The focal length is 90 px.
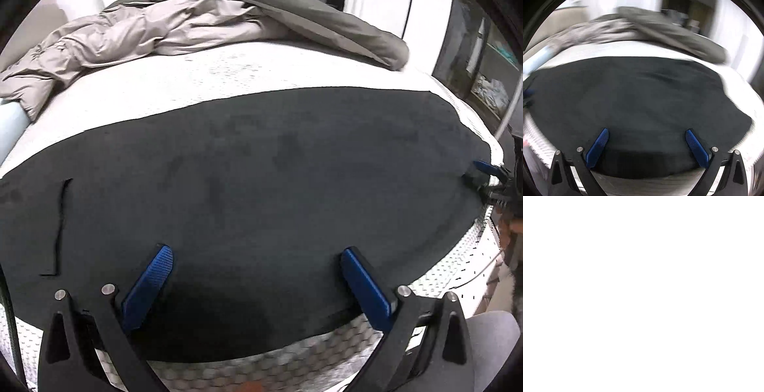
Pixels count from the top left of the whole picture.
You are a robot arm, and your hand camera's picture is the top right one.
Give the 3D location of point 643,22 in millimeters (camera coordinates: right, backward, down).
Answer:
(-16, -517, -608)

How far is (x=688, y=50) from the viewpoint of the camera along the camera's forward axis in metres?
0.56

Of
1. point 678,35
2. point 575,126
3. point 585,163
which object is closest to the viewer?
point 585,163

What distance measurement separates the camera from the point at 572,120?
0.457ft

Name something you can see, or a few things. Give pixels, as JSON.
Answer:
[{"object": "pants", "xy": [643, 98]}]

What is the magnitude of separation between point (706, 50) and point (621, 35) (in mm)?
700

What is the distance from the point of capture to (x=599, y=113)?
157 mm

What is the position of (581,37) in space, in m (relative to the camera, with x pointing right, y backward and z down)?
(-0.641, -0.586, -0.650)

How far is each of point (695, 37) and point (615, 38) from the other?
0.65m

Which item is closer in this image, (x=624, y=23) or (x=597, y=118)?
(x=597, y=118)

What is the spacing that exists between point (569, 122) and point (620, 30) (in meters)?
0.81

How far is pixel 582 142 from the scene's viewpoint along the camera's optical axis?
11.7 cm

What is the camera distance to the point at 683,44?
1.818ft

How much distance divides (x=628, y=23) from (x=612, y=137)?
847 mm

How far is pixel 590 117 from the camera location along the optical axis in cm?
15.0

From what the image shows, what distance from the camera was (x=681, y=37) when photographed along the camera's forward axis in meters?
0.52

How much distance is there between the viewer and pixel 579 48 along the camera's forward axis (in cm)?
53.0

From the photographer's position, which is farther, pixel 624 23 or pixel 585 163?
pixel 624 23
